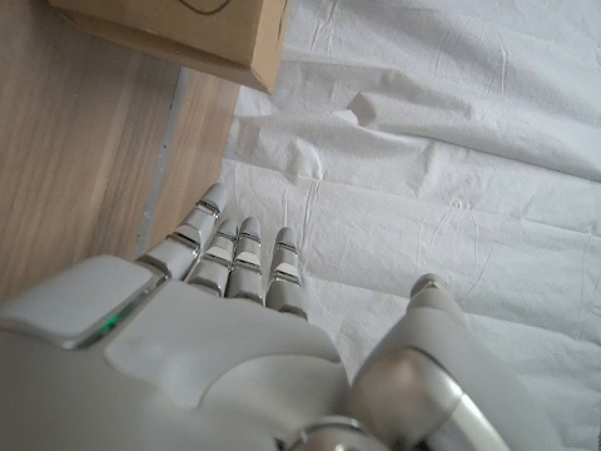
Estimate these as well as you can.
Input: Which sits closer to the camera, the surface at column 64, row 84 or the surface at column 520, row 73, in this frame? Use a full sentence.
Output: Of the surface at column 64, row 84 and the surface at column 520, row 73, the one in front from the camera's view is the surface at column 64, row 84.
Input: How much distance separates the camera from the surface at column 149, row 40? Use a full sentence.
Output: Seen from the camera, the surface at column 149, row 40 lies at a depth of 12 cm.
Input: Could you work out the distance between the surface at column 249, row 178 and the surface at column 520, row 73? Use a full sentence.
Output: The estimated distance from the surface at column 520, row 73 to the surface at column 249, row 178 is 61 cm.
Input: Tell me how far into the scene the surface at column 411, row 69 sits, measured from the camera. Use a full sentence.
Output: The z-distance from the camera to the surface at column 411, row 69 is 61 cm.
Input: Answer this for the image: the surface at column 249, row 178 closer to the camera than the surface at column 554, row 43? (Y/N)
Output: Y
